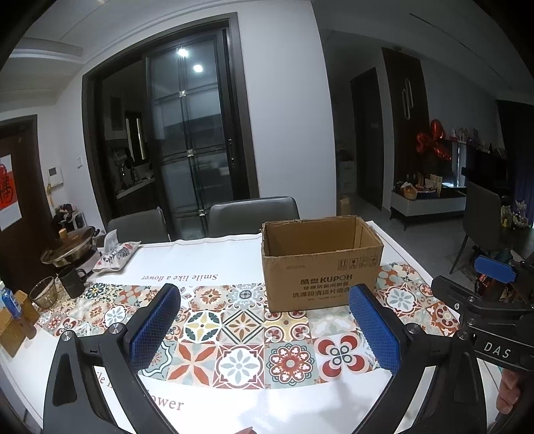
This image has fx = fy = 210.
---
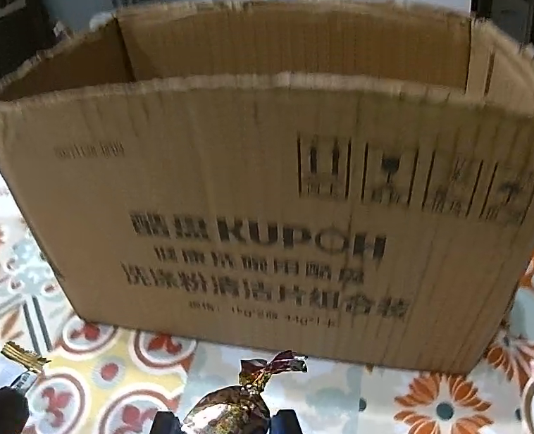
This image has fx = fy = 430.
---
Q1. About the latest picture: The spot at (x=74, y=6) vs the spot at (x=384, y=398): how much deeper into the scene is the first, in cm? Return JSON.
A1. {"estimate_cm": 113.7}

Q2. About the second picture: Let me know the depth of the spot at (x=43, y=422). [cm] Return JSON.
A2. {"estimate_cm": 19.3}

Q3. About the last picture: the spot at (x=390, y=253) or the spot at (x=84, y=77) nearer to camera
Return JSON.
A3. {"estimate": "spot at (x=390, y=253)"}

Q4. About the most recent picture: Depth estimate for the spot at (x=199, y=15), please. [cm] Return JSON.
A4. {"estimate_cm": 25.3}

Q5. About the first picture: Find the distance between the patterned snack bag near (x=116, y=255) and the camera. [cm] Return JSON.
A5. {"estimate_cm": 61.3}

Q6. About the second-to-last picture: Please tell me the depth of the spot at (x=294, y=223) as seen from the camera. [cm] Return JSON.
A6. {"estimate_cm": 47.7}

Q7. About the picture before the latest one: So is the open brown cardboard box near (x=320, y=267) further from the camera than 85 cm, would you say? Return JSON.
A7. {"estimate": false}

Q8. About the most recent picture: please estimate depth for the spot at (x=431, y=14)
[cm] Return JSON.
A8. {"estimate_cm": 22.4}

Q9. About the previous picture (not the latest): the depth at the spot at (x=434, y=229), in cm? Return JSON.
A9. {"estimate_cm": 194.7}

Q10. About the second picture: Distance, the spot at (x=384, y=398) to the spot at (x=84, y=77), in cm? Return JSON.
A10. {"estimate_cm": 24.4}

